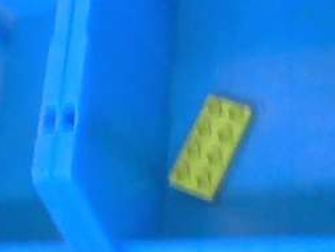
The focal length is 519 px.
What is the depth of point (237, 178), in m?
0.33
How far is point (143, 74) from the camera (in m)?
0.32
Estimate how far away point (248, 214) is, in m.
0.32
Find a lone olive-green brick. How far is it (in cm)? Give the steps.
Location: (212, 147)
Opposite edges: (188, 194), (232, 101)
Size in the image = sqrt((232 - 188)^2 + (194 - 101)^2) = 103 px
Real size ≈ 6.7 cm
Distance = focal length * real size / size in the image = 519 * 6.7 / 103 = 33.8 cm
